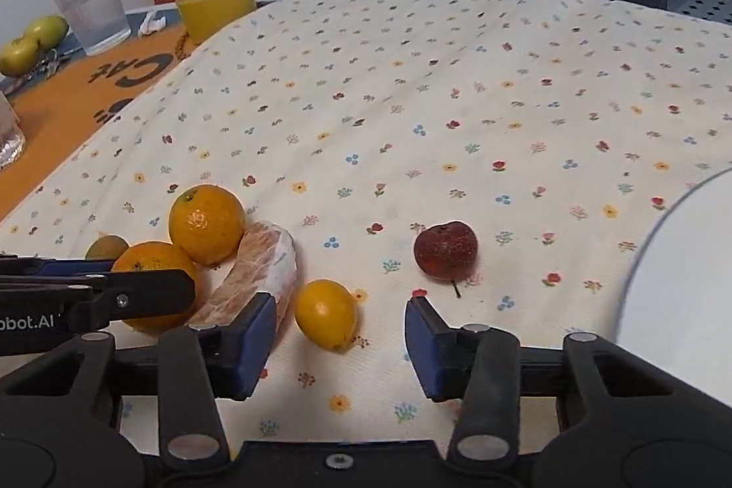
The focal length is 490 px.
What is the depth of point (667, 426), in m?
0.053
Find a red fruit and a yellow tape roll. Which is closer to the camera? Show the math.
Red fruit: at (444, 250), depth ≈ 19.3 cm
Yellow tape roll: at (209, 5), depth ≈ 46.0 cm
Comparison: 19.3 < 46.0
Closer: red fruit
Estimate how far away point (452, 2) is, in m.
0.418
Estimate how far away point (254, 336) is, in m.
0.114
